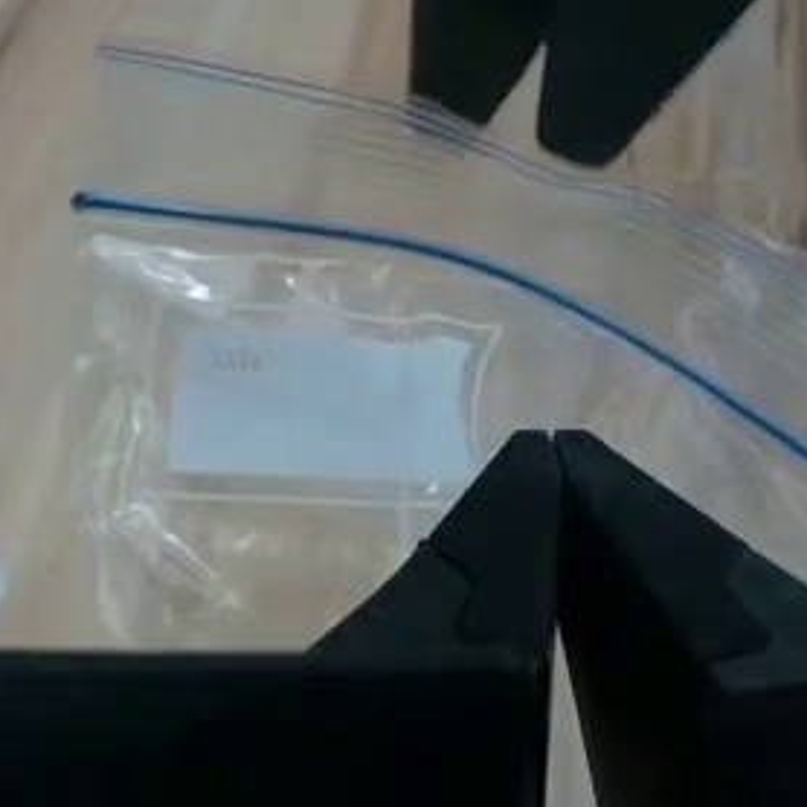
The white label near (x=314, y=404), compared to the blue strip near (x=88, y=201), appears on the right side in the image.
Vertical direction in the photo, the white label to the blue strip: up.
